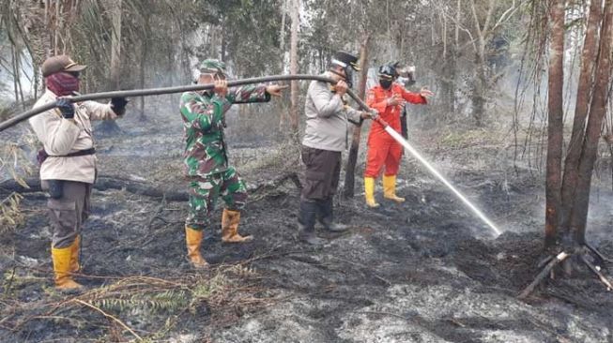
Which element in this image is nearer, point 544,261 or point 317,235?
point 544,261

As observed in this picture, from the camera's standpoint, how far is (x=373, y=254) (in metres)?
4.54

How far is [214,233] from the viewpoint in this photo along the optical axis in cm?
498

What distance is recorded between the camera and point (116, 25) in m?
6.29

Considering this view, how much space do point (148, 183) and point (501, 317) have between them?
17.0ft

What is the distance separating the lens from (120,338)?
2.92 meters

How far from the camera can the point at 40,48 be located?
4691mm

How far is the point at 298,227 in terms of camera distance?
5.05 metres

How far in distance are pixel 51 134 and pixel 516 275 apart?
12.5 feet

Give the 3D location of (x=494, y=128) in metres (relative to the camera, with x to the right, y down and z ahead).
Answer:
(4.89, -1.11, 12.30)

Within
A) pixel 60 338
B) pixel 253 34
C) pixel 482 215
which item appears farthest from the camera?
pixel 253 34

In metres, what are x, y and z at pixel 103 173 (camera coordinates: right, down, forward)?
(-3.10, 0.04, 7.23)

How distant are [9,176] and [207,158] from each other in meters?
4.57

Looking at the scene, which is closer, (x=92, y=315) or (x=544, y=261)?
(x=92, y=315)

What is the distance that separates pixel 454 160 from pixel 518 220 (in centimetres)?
340

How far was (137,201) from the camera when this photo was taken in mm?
6035

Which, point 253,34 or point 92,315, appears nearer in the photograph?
point 92,315

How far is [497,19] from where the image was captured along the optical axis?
12.9m

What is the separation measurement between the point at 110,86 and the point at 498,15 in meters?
10.4

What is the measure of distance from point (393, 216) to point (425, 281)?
1923mm

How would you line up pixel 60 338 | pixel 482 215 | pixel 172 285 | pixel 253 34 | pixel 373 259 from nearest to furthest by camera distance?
pixel 60 338
pixel 172 285
pixel 373 259
pixel 482 215
pixel 253 34

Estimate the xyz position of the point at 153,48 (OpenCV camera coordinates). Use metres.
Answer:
(-2.99, -2.42, 9.23)

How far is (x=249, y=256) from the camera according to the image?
4426 millimetres
